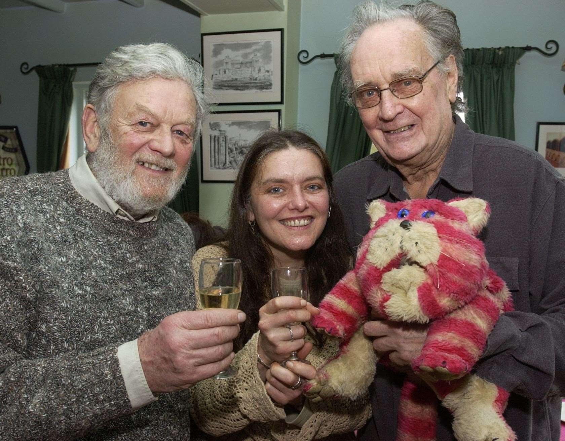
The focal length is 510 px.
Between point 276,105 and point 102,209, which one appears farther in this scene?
point 276,105

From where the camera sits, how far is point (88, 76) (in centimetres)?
583

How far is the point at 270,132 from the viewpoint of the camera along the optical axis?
196 centimetres

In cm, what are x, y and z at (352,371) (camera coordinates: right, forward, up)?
(19, 137, -40)

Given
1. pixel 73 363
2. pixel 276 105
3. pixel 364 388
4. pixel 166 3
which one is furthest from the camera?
pixel 166 3

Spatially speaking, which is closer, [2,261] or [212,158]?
[2,261]

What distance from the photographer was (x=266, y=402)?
1422 mm

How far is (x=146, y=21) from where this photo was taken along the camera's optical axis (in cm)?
558

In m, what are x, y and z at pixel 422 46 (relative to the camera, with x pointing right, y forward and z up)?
(0.42, 1.54, 0.53)

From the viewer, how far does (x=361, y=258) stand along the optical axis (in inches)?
48.6

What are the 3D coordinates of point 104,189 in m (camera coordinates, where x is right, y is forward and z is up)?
(-0.51, 1.46, 0.09)

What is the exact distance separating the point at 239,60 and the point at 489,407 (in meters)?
3.79

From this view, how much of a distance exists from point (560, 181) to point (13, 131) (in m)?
6.20

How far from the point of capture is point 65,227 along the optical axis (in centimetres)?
134

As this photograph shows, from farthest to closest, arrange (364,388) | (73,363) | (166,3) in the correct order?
(166,3) > (364,388) > (73,363)

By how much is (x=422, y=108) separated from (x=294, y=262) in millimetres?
743

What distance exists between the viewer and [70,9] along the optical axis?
590 cm

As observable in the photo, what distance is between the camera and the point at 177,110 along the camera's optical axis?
4.87ft

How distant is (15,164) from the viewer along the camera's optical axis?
19.9ft

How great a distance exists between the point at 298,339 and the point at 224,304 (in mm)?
277

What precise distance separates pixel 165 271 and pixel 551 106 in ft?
13.8

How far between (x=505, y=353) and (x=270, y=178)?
948 millimetres

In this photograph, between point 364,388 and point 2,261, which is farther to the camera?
point 364,388
